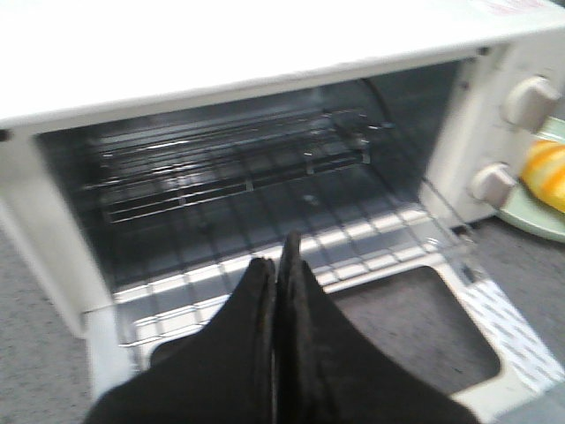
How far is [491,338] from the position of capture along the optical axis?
29.7cm

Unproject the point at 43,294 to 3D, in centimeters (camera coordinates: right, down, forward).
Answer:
(-19.0, 8.1, 34.7)

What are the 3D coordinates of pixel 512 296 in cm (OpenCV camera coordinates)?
(19.1, 8.7, 36.4)

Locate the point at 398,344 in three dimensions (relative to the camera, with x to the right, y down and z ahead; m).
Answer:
(0.087, 0.114, 0.327)

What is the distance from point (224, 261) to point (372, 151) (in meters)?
0.19

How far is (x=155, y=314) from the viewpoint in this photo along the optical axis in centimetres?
29.5

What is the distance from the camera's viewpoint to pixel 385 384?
62 millimetres

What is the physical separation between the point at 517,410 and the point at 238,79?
9.91 inches

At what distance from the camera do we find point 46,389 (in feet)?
0.97

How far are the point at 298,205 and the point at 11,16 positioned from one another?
0.818ft

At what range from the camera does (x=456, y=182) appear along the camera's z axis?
34.3 cm

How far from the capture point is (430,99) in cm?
32.7

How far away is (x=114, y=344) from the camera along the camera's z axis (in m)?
0.28

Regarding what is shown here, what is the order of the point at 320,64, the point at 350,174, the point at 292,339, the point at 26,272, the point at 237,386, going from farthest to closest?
the point at 350,174
the point at 26,272
the point at 320,64
the point at 292,339
the point at 237,386

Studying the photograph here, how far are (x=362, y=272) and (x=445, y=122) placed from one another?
0.13 meters

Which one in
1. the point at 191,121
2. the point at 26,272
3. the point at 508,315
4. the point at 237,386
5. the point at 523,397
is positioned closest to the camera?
the point at 237,386

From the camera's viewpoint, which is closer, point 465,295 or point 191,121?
point 465,295

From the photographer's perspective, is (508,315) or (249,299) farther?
(508,315)

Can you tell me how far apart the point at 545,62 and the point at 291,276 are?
0.880ft

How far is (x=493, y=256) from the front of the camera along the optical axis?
39.3 cm

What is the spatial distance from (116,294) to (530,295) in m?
0.33

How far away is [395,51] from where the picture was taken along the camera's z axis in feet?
0.76
